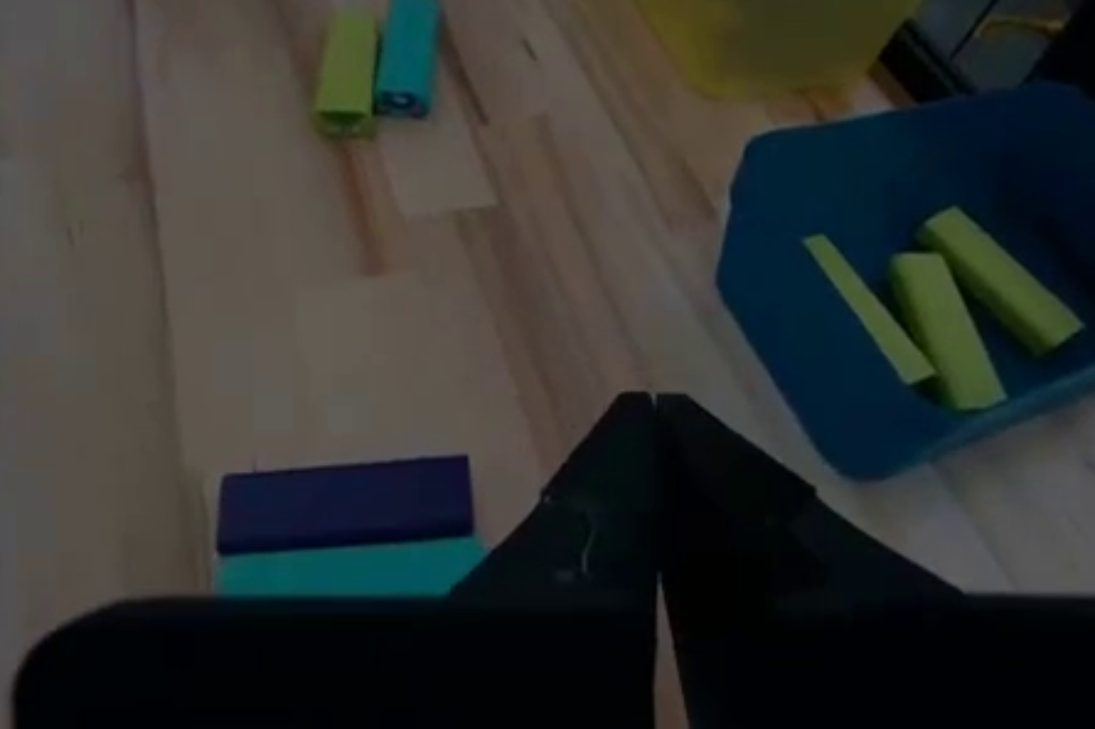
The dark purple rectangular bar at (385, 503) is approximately 24 mm in width.
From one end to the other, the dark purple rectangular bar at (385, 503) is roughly 76 mm.
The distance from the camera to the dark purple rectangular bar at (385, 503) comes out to 249 mm.
